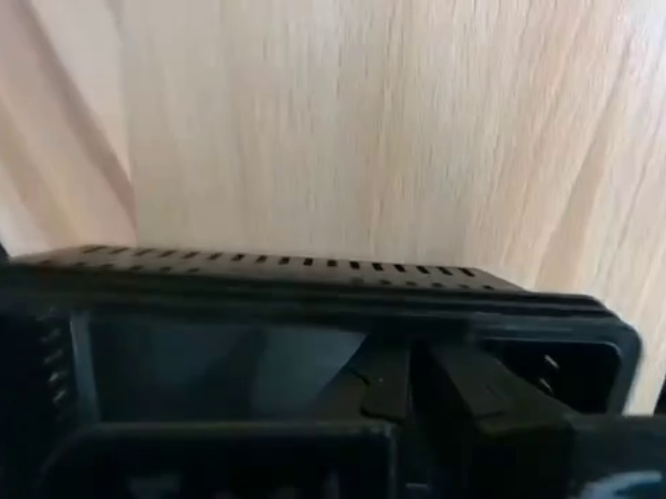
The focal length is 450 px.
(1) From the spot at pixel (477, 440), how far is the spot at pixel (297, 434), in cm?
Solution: 3.4 cm
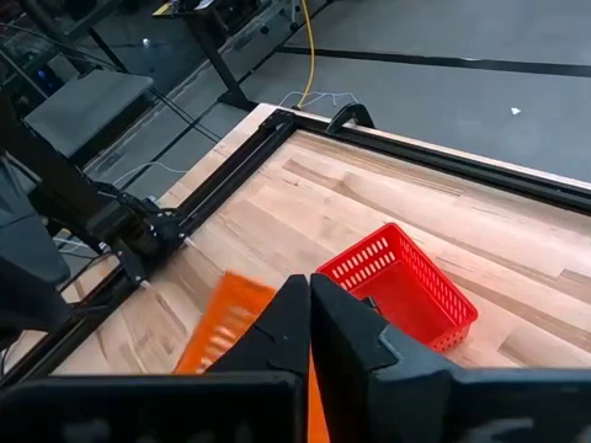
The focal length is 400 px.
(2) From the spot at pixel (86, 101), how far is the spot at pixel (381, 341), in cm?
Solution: 136.1 cm
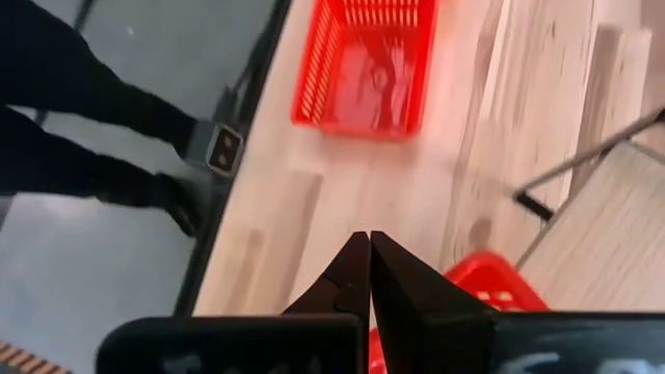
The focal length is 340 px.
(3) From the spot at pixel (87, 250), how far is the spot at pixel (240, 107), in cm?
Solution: 134.6 cm
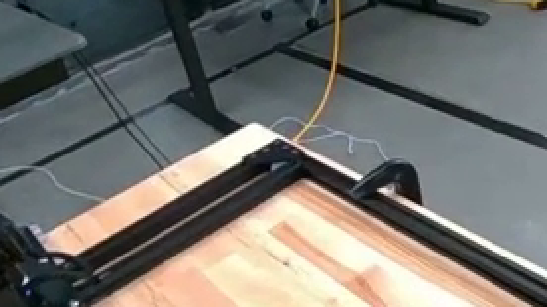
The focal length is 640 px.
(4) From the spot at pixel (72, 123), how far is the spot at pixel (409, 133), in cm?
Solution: 178.7 cm
